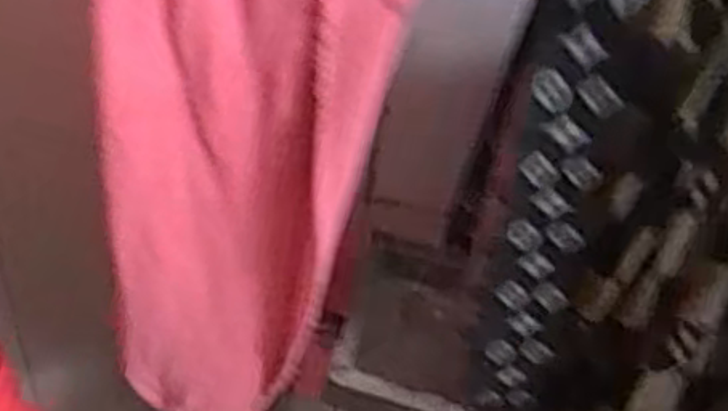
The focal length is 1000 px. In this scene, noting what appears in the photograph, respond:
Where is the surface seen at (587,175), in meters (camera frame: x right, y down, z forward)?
(0.073, -0.010, 0.343)

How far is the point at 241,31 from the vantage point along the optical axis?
34.1cm

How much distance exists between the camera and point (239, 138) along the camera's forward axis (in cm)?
37.8

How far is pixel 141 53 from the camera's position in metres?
0.357

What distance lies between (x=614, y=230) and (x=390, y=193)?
220mm

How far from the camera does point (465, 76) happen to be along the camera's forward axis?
501 mm

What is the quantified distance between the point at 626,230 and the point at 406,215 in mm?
225

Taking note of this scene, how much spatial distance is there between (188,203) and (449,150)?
0.174m

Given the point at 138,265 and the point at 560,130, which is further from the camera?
the point at 138,265

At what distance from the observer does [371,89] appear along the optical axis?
0.336m

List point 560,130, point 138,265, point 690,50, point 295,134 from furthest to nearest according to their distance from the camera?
point 138,265 → point 295,134 → point 560,130 → point 690,50

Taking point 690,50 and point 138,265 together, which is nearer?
point 690,50

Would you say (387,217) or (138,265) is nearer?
(138,265)

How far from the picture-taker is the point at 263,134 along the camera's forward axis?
37.4cm

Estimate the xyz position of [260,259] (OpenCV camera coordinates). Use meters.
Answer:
(-0.044, 0.023, 0.430)

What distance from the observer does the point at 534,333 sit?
0.401 m

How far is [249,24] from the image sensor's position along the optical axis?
0.337 meters

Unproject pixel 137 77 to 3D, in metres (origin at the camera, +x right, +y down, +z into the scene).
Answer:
(-0.085, -0.047, 0.365)

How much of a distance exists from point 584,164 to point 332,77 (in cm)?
8.7

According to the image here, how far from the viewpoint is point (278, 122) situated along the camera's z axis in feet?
1.207

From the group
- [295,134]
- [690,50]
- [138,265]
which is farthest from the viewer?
[138,265]

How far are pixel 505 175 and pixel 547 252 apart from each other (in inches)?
1.21

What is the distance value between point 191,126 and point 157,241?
2.82 inches
